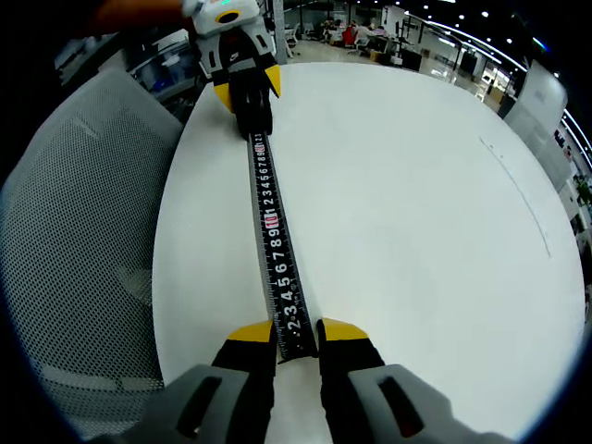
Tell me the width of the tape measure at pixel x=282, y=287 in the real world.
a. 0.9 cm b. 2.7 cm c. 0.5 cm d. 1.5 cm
b
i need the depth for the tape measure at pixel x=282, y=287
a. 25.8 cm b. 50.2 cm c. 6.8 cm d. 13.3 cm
d
